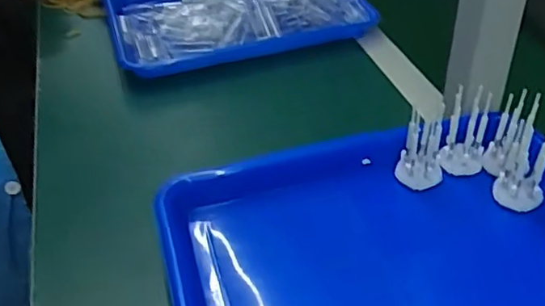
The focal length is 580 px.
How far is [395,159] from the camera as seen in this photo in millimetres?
501

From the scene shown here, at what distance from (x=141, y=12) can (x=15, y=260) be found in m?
0.454

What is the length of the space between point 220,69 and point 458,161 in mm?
348

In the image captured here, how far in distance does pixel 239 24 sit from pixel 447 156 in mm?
376

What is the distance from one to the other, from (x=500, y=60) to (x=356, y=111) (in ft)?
0.765

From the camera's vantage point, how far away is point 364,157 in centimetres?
50.1

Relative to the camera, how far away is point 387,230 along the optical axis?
20.00 inches

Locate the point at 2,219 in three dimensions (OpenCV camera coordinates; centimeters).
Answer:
(-41.4, 10.3, 92.2)

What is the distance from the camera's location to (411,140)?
0.485 metres

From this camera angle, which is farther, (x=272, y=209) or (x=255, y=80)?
(x=255, y=80)

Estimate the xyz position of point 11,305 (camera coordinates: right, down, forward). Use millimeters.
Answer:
(-450, 266, 1030)

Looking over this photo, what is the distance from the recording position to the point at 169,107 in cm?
73.3

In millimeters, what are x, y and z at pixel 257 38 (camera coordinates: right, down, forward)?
(-18, -147, 755)

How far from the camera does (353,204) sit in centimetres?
50.2

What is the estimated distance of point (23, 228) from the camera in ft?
3.134

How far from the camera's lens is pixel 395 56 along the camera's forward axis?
0.786m

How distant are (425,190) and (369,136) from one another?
6.7 centimetres

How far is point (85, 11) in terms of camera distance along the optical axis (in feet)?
2.925

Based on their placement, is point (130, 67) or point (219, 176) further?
point (130, 67)

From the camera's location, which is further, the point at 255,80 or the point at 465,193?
the point at 255,80

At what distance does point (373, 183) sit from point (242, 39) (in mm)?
317
